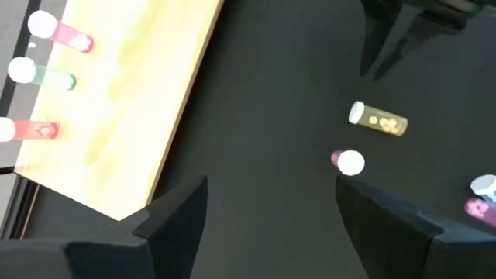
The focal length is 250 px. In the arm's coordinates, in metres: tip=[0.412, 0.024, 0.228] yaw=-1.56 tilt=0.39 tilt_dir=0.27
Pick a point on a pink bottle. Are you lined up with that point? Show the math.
Pink bottle: at (47, 28)
Where the gripper would land: (276, 160)
Error right in the picture ≈ -0.246 m
Error up in the picture ≈ 0.149 m
Picture right, in the arm's axes = (cos(yaw), sin(yaw)) = (cos(-1.56), sin(-1.56)) = (0.011, -1.000)
Picture up, in the arm's axes = (-sin(yaw), cos(yaw)) = (1.000, 0.011)
Move = error right × picture right + error up × picture up = -0.246 × (0.011, -1.000) + 0.149 × (1.000, 0.011) = (0.146, 0.248) m
New position = tip + move = (0.412, 0.024) + (0.146, 0.248) = (0.558, 0.272) m
Length of the move = √(0.146² + 0.248²) = 0.288 m
Lined up (within 0.02 m)? 0.288 ≥ 0.02, so no
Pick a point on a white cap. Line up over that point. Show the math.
White cap: at (21, 70)
Where the gripper would land: (276, 160)
Error right in the picture ≈ -0.281 m
Error up in the picture ≈ 0.105 m
Picture right, in the arm's axes = (cos(yaw), sin(yaw)) = (cos(-1.56), sin(-1.56)) = (0.011, -1.000)
Picture up, in the arm's axes = (-sin(yaw), cos(yaw)) = (1.000, 0.011)
Move = error right × picture right + error up × picture up = -0.281 × (0.011, -1.000) + 0.105 × (1.000, 0.011) = (0.102, 0.282) m
New position = tip + move = (0.412, 0.024) + (0.102, 0.282) = (0.514, 0.306) m
Length of the move = √(0.102² + 0.282²) = 0.300 m
Already lined up (within 0.02 m)? 0.300 ≥ 0.02, so no
